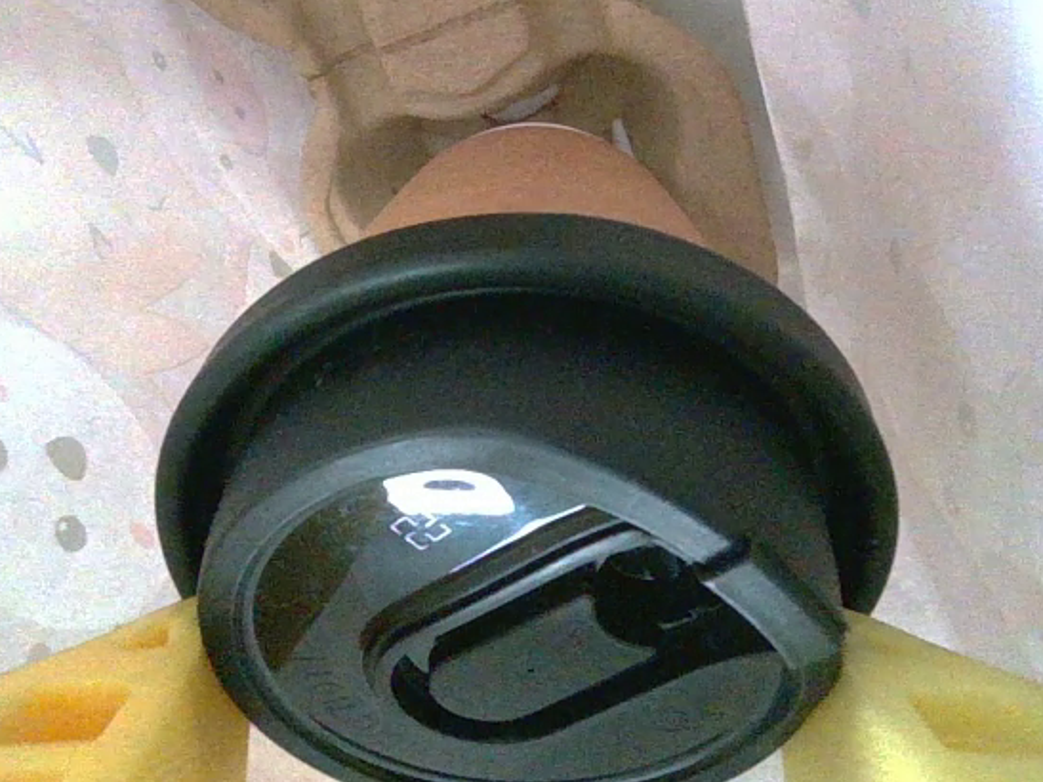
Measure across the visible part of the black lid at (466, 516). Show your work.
Actual size ≈ 8.8 cm
Opposite edges: (159, 516), (893, 516)
Size in pixels = 893 - 159 = 734 px
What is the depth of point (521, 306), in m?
0.077
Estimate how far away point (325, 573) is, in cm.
7.7
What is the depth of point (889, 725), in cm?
6.8
